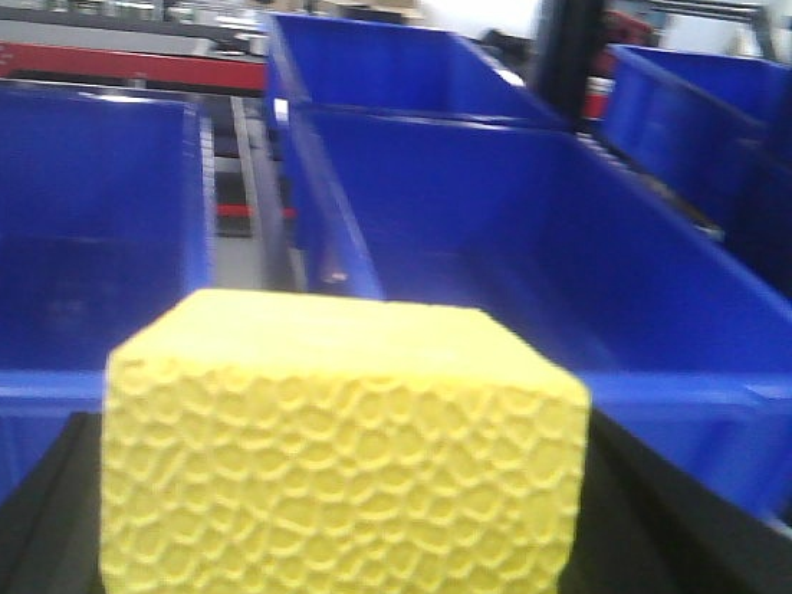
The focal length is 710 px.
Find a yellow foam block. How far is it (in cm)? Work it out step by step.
Pixel: (327, 463)
Edges: (102, 461), (582, 461)
Apparent size = 582 - 102 = 480 px
Real size: about 5.5 cm
Distance from the camera = focal length * real size / apparent size = 710 * 5.5 / 480 = 8.1 cm
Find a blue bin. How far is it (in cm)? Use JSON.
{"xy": [522, 226], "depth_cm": 89.0}
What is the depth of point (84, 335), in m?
0.672
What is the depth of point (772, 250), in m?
0.802
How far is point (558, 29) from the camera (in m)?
1.000
